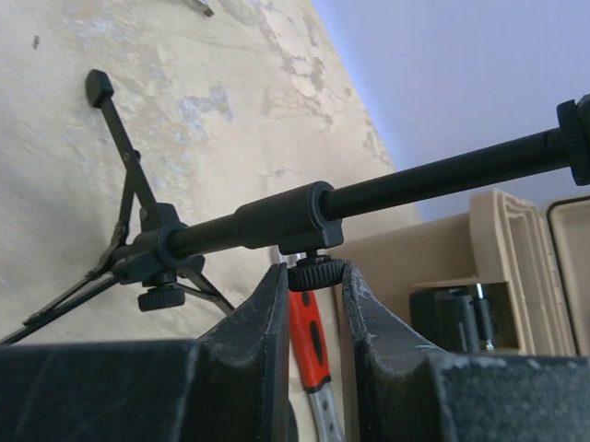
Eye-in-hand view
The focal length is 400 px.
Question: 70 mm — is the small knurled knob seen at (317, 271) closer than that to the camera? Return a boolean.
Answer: false

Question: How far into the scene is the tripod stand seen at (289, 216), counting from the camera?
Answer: 138 mm

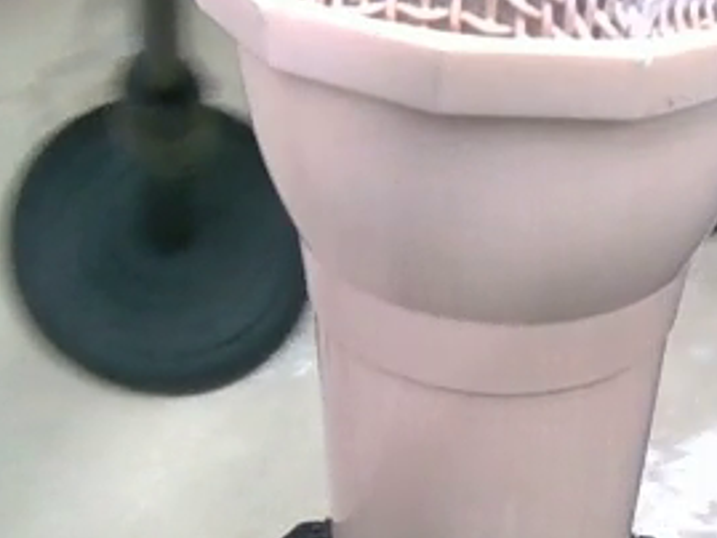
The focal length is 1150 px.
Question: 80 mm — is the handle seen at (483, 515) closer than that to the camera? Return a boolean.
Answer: false

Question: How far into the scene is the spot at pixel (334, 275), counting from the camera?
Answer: 95 mm

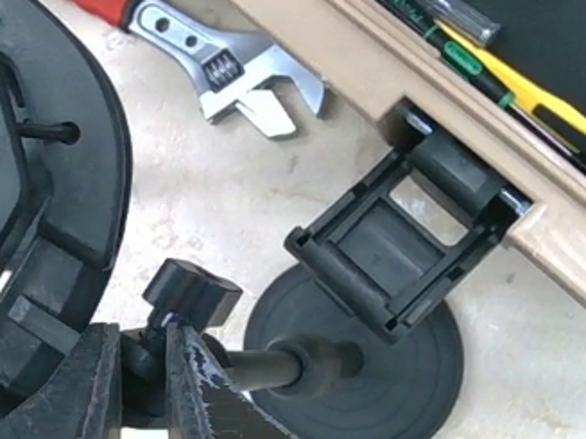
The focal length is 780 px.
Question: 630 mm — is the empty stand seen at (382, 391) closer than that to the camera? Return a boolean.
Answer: true

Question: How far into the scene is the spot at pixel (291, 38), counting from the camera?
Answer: 259 mm

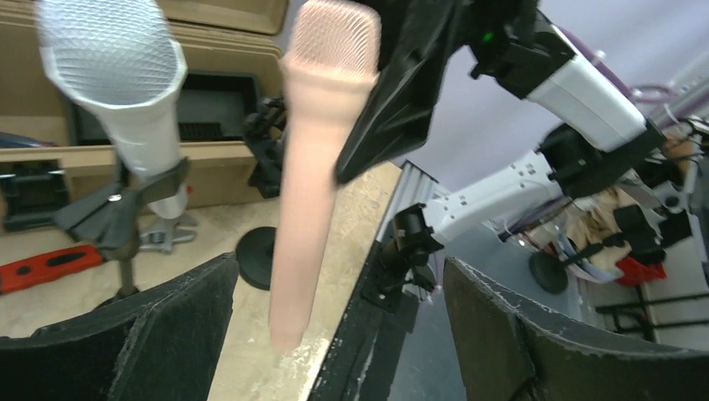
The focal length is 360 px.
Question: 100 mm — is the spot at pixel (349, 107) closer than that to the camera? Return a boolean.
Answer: false

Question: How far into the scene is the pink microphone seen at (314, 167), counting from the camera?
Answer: 196 mm

